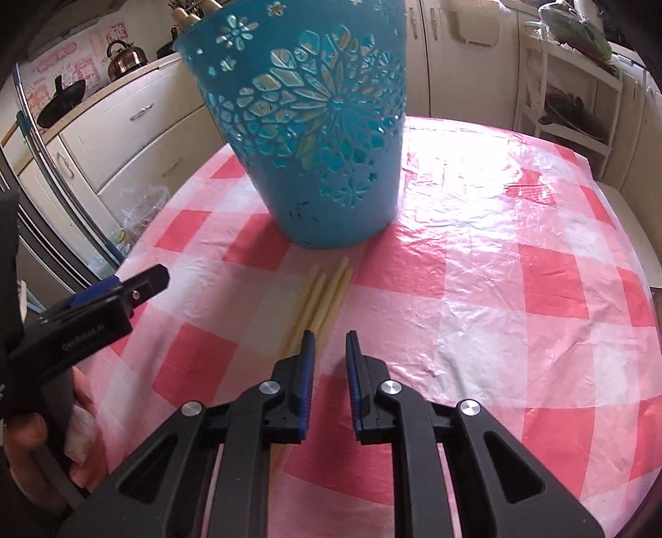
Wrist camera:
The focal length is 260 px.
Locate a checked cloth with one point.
column 497, row 269
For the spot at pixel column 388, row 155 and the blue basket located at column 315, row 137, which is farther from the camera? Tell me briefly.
The spot at pixel column 388, row 155 is farther.
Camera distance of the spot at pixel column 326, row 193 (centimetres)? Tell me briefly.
It's about 13.6 cm away.
